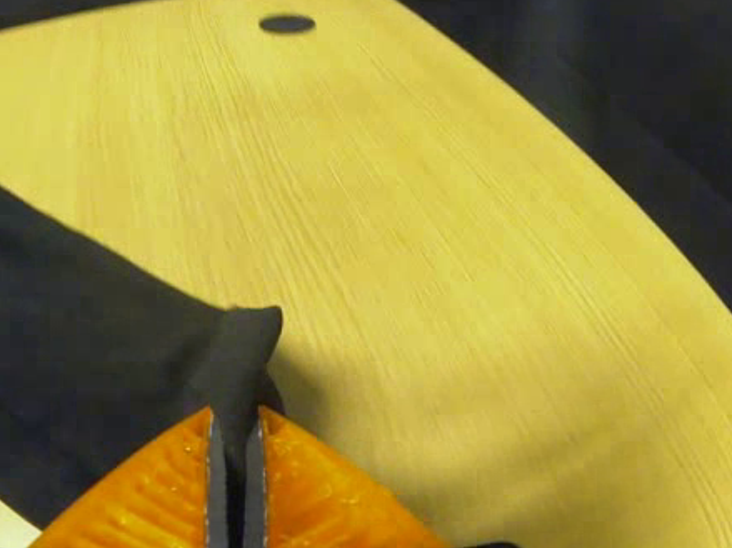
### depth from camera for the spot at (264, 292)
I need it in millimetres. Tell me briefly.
The spot at (264, 292) has a depth from the camera of 244 millimetres.

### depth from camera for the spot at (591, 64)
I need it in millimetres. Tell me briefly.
The spot at (591, 64) has a depth from the camera of 687 millimetres.

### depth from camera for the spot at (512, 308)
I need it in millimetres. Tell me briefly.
The spot at (512, 308) has a depth from the camera of 257 millimetres.

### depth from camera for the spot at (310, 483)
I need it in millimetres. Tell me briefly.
The spot at (310, 483) has a depth from the camera of 113 millimetres.

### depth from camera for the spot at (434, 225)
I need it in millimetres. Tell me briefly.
The spot at (434, 225) has a depth from the camera of 289 millimetres.

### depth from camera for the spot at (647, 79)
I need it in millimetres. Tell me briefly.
The spot at (647, 79) has a depth from the camera of 621 millimetres.

